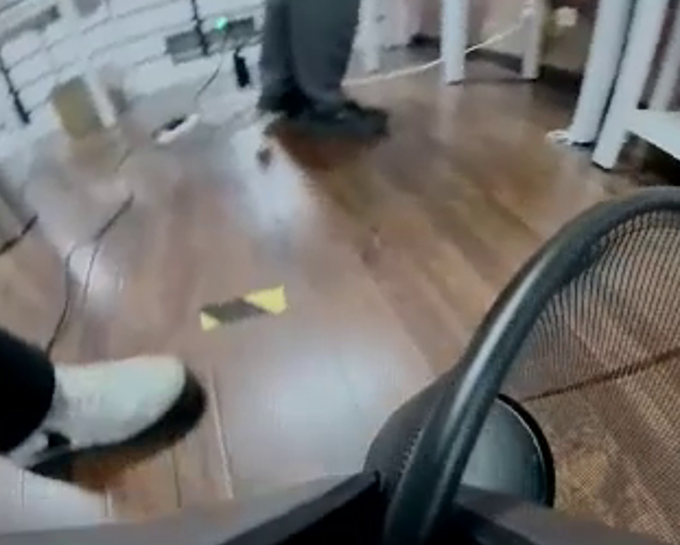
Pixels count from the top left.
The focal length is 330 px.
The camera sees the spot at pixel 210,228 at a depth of 68 centimeters.
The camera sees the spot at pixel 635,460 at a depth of 24 centimeters.
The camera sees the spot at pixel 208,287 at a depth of 55 centimeters.
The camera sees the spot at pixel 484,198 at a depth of 65 centimeters.
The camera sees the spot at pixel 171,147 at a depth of 113 centimeters.
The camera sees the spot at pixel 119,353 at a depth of 47 centimeters.
